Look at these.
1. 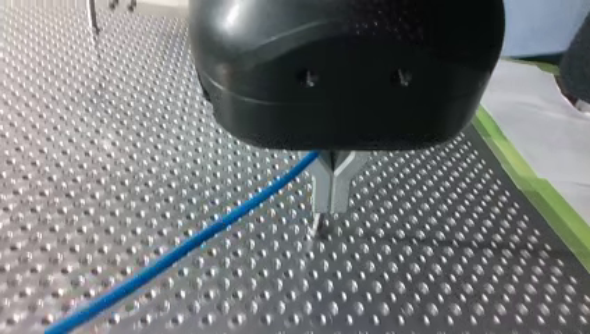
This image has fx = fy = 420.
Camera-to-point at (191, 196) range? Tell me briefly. Somewhere near 38.3 cm.
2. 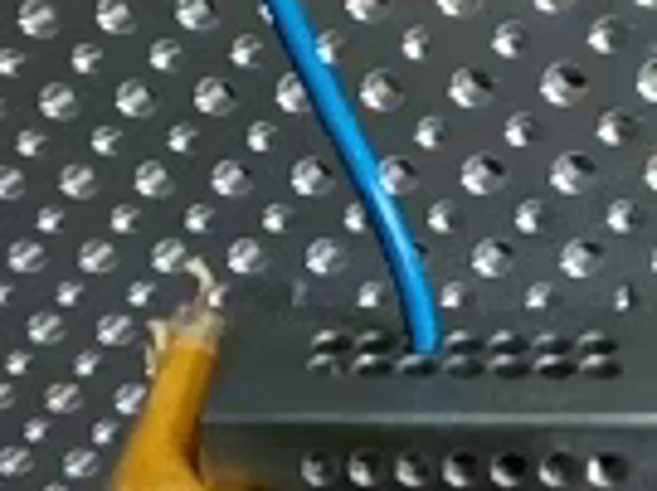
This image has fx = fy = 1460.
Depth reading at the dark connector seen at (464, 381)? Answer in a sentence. The camera is 11.6 cm from the dark connector seen at (464, 381).
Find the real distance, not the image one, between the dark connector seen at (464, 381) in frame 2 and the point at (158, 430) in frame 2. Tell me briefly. Somewhere around 2.5 cm.
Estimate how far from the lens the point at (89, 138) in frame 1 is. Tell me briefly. 42.7 cm, roughly.
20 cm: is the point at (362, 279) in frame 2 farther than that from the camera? yep
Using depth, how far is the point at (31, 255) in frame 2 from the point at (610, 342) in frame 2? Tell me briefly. roughly 26.9 cm
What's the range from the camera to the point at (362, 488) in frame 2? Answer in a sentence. That's 11.5 cm.
